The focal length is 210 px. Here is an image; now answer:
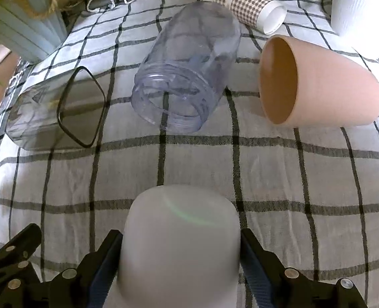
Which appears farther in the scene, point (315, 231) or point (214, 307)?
point (315, 231)

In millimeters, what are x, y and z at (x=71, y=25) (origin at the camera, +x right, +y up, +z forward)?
(-219, 257, 290)

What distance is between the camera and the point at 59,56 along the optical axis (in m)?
0.252

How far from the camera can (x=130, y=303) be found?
75 millimetres

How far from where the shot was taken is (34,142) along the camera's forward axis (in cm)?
15.2

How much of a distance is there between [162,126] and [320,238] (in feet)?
0.516

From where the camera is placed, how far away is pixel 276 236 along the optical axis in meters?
0.127

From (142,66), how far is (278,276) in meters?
0.142

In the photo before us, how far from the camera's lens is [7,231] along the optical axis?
0.147 metres

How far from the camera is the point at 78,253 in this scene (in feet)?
0.445

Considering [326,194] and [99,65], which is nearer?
[326,194]

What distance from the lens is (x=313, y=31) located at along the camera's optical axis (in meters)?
0.224

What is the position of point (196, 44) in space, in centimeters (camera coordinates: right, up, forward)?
(0.6, 7.8, 13.1)

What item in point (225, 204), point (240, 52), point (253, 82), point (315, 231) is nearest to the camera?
point (225, 204)

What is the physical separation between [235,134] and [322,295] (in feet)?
0.424

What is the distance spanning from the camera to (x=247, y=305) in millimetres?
109

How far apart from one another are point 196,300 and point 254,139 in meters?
0.124
